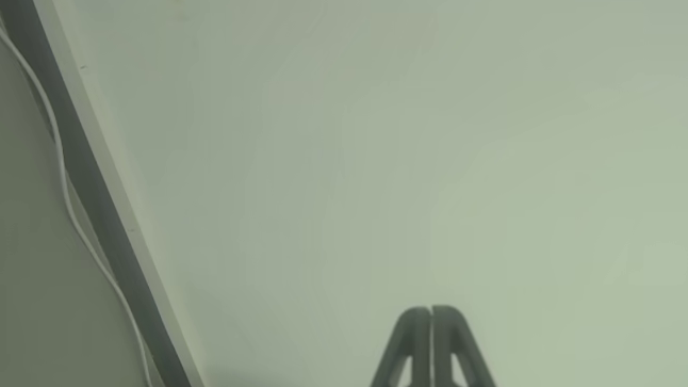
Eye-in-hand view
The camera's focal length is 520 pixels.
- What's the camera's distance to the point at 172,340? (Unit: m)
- 0.840 m
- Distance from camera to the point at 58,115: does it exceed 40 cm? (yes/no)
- Yes
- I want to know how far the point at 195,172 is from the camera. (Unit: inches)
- 28.5 in
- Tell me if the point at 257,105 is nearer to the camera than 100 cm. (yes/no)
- Yes
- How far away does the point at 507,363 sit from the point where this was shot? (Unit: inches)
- 28.8 in
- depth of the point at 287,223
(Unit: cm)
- 72.5 cm
